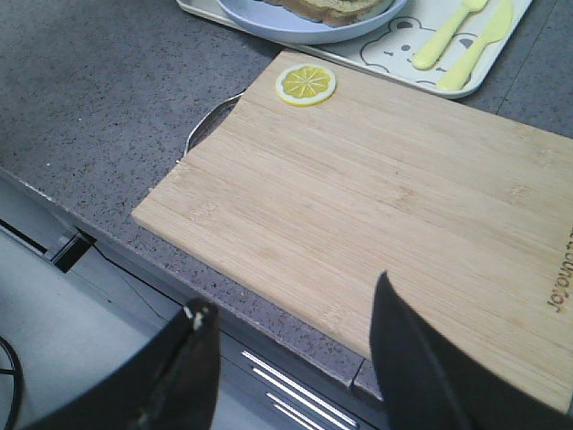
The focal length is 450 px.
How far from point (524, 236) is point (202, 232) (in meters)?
0.237

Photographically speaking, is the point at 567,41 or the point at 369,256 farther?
the point at 567,41

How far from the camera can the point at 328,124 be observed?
1.321 ft

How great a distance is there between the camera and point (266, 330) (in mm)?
321

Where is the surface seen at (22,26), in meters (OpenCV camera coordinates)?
(-0.326, -0.233, 0.550)

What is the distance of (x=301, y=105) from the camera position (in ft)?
1.365

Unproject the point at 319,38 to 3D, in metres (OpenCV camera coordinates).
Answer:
(0.033, -0.177, 0.450)

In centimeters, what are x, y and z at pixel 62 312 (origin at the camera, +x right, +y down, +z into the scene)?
(-61.4, 26.7, 124.2)

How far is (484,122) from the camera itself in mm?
386

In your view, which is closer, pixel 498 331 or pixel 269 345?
pixel 498 331

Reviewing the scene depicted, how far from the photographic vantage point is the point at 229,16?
1.608 feet

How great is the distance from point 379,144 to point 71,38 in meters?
0.391

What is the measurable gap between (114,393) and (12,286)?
1451 millimetres

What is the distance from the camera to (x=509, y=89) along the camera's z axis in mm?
429

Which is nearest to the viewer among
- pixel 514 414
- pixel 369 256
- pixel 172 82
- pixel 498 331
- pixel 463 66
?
pixel 514 414

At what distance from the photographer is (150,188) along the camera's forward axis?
0.396 metres

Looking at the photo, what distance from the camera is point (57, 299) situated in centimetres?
126.4

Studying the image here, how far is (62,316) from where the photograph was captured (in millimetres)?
1238

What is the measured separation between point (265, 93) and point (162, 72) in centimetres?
13.1

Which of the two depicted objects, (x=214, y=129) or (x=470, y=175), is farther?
(x=214, y=129)

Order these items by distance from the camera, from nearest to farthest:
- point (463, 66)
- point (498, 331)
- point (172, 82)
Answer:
point (498, 331) < point (463, 66) < point (172, 82)

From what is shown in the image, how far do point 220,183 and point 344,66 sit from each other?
7.31 inches

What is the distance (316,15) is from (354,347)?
34.8cm
